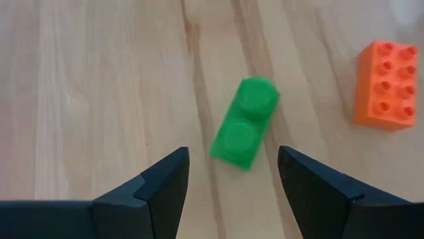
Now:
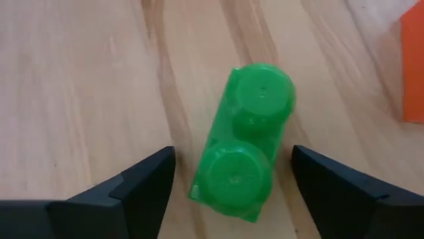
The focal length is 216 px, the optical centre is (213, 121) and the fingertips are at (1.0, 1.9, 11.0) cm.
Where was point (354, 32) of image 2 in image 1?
[326, 59]
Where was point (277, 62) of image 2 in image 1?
[273, 78]
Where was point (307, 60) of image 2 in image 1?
[292, 77]
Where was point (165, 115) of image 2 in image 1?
[197, 108]
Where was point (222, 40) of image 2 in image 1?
[238, 60]
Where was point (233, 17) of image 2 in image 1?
[247, 46]
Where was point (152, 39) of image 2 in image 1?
[190, 54]
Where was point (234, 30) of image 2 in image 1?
[247, 55]
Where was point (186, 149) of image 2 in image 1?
[208, 131]
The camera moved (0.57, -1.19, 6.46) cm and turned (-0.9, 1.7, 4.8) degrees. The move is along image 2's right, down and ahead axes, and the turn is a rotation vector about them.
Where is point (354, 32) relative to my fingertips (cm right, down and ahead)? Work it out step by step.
In image 1: (326, 59)
Lens distortion: small
With the camera's turn undone = (326, 59) rotated by (0.9, -1.7, -4.8) degrees = (313, 47)
Parallax in x = 313 - 354 = -41 px
Pixels from centre = 313 - 213 = 100 px
Depth = (focal length * move right - pixels from centre * move ahead) / parallax = (216 * 0.57 - 100 * 6.46) / (-41) = (123.12 - 646) / (-41) = -522.88 / (-41) = 12.8 cm
Right of the camera = (x - centre x) * depth / focal length = (354 - 213) * 12.8 / 216 = 8.4 cm
Down from the camera = (y - centre y) * depth / focal length = (32 - 121) * 12.8 / 216 = -5.3 cm
From the fingertips = (right, down, depth) - fingertips = (8.4, -5.3, 12.8) - (1.0, 1.9, 11.0) = (7.4, -7.2, 1.8) cm
Between the fingers? no
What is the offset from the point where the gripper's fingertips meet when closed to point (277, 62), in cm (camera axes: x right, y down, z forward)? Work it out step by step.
In image 1: (273, 78)
Lens distortion: small
With the camera's turn undone = (273, 78) rotated by (0.9, -1.7, -4.8) degrees = (262, 70)
Parallax in x = 262 - 277 = -15 px
Pixels from centre = 262 - 213 = 49 px
Depth = (focal length * move right - pixels from centre * move ahead) / parallax = (216 * 0.57 - 49 * 6.46) / (-15) = (123.12 - 316.54) / (-15) = -193.42 / (-15) = 12.9 cm
Right of the camera = (x - centre x) * depth / focal length = (277 - 213) * 12.9 / 216 = 3.8 cm
Down from the camera = (y - centre y) * depth / focal length = (62 - 121) * 12.9 / 216 = -3.5 cm
From the fingertips = (right, down, depth) - fingertips = (3.8, -3.5, 12.9) - (1.0, 1.9, 11.0) = (2.8, -5.4, 1.9) cm
Between the fingers? no
